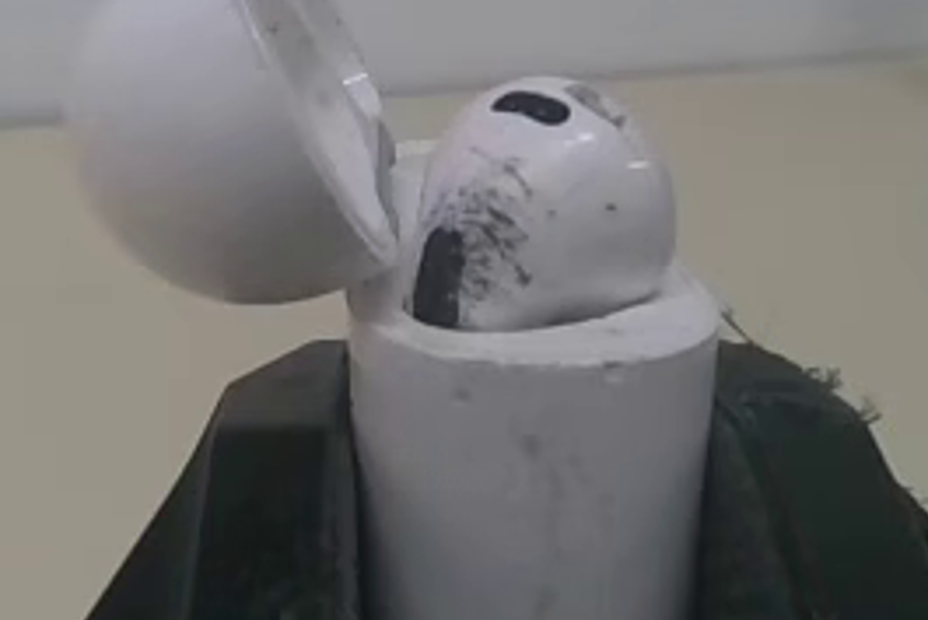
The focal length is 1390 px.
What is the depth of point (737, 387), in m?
0.079
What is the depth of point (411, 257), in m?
0.074
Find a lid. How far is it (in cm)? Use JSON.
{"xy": [225, 117], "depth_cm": 6.6}
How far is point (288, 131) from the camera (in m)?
0.066
